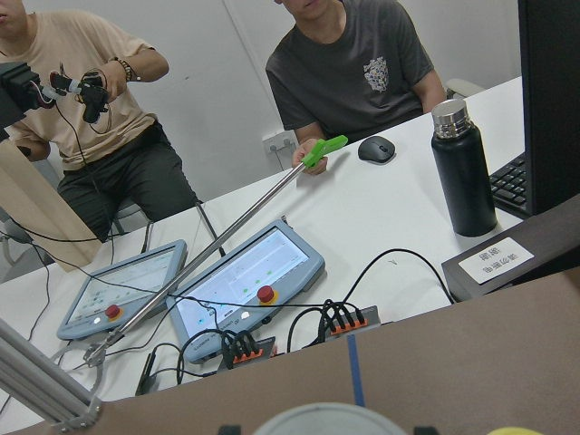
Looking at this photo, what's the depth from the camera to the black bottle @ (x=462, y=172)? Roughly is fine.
Roughly 64 centimeters.
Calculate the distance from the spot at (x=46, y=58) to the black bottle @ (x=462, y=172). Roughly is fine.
Roughly 133 centimeters.
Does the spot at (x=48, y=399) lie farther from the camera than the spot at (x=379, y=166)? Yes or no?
No.
